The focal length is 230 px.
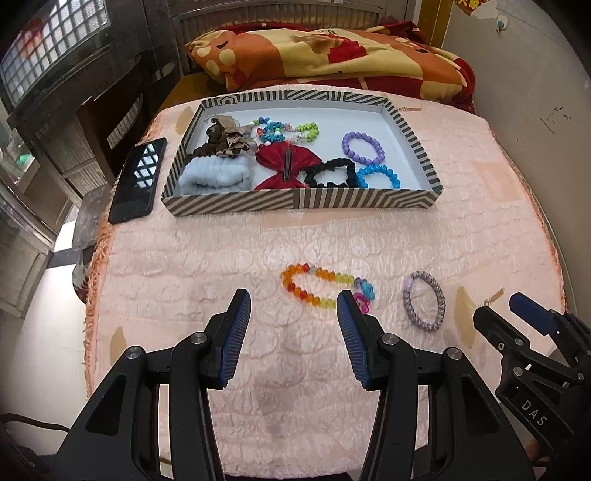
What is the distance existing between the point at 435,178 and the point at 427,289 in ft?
0.448

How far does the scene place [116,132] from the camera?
336 millimetres

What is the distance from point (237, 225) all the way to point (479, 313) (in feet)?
0.779

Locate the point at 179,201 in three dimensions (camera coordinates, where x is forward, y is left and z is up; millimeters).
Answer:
(218, 120, 43)

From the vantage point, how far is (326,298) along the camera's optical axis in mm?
204

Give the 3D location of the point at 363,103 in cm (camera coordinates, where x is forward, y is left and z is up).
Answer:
(33.6, -12.5, 24.4)

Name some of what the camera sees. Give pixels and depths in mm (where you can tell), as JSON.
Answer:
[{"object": "counter", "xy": [184, 296], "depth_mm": 204}, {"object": "rainbow bracelet", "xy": [325, 286]}]

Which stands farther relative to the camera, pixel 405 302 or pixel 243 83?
pixel 243 83

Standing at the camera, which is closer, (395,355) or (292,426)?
(395,355)

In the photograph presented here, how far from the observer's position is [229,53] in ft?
0.939

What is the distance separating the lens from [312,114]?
1.100 ft

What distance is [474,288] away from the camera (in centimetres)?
20.4

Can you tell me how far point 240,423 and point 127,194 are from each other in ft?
1.017

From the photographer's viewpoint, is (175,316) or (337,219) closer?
(175,316)

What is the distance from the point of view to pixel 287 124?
1.002ft

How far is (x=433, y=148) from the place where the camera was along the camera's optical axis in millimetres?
318

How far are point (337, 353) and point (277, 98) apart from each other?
0.374 m

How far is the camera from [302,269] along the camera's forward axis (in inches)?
8.46
